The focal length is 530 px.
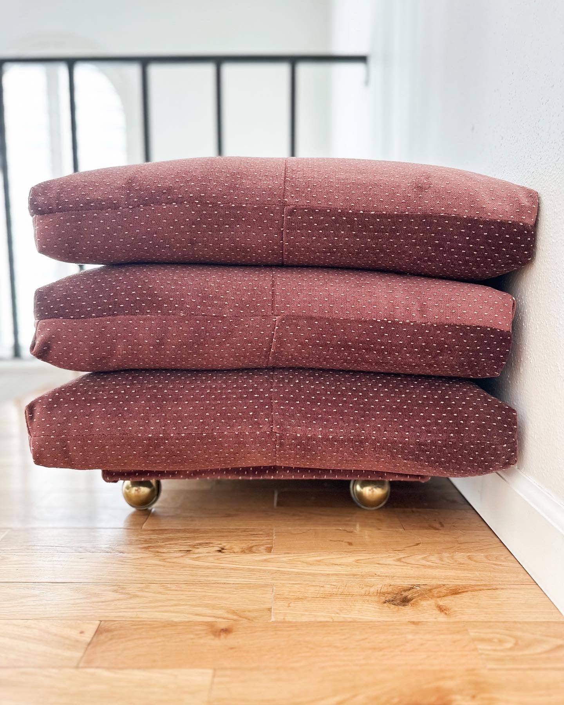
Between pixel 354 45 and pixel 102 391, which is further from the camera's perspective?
pixel 354 45

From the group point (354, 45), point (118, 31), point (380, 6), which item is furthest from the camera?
point (118, 31)

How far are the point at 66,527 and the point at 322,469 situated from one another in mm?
359

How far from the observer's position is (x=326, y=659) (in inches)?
17.8

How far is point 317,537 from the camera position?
0.68 meters

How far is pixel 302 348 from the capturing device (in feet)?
2.13

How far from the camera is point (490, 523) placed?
28.0 inches

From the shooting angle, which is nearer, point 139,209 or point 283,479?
point 139,209

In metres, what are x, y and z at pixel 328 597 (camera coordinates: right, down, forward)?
(0.05, 0.25, 0.54)

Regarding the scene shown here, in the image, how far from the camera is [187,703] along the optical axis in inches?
15.9

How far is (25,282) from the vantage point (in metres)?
3.43

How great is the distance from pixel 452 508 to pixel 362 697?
410 mm

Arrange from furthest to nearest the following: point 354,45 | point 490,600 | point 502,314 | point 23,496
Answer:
point 354,45
point 23,496
point 502,314
point 490,600

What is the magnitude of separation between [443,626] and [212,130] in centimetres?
347

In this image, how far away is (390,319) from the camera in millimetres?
637

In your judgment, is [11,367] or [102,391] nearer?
[102,391]

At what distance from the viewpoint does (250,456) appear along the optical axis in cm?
66

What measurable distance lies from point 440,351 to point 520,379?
0.12m

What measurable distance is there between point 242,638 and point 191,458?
9.4 inches

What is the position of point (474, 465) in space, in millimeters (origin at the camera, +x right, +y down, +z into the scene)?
(240, 141, 655)

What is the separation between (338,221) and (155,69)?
10.9 ft

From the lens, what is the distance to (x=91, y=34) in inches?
132

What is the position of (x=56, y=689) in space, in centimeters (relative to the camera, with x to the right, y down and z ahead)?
(-18, 27, 42)
